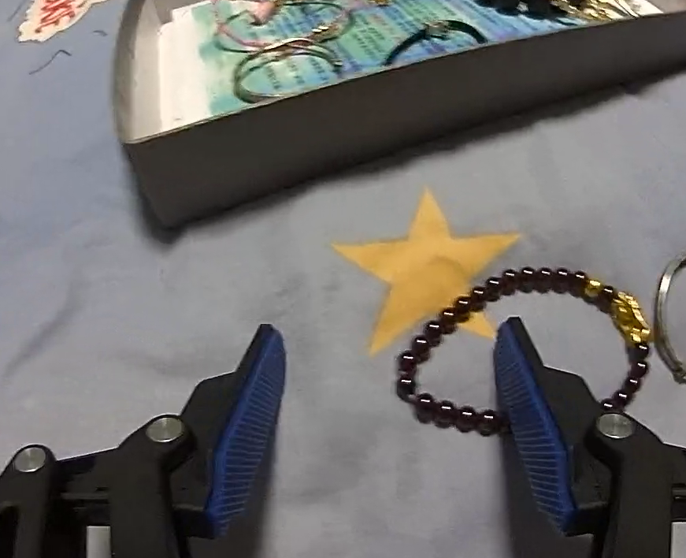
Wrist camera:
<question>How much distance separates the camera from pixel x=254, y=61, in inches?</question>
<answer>8.2 inches</answer>
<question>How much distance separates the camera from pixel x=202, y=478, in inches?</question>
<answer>2.9 inches</answer>
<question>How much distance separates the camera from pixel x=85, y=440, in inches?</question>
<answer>4.5 inches</answer>
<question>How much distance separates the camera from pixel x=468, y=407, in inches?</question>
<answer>4.6 inches</answer>
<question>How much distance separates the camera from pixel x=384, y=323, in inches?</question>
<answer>5.1 inches</answer>
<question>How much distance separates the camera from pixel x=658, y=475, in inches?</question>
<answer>2.4 inches</answer>
